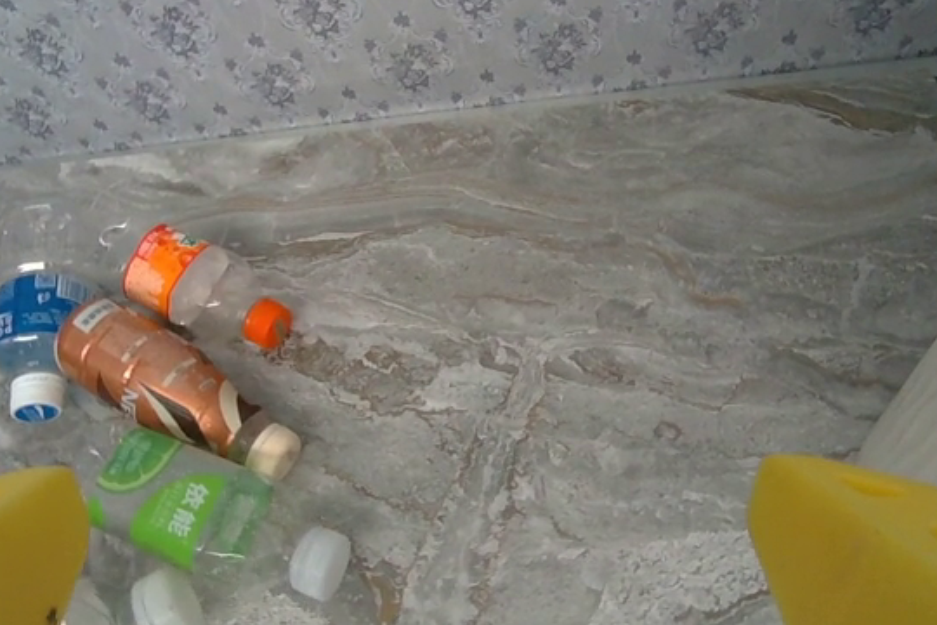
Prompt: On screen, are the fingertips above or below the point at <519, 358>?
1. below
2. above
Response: 1.

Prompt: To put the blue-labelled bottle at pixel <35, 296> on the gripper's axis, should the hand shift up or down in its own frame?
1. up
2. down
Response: 2.

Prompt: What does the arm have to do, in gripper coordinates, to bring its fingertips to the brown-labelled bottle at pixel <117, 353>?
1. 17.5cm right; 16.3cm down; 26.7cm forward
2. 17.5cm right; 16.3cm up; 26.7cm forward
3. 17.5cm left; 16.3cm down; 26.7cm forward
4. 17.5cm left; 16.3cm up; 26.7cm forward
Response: 3.

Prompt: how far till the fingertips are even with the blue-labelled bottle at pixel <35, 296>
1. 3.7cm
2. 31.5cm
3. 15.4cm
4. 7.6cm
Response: 2.

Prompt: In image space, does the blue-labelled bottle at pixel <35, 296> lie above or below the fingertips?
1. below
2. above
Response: 2.

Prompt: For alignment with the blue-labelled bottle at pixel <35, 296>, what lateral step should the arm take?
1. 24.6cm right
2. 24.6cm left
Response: 2.

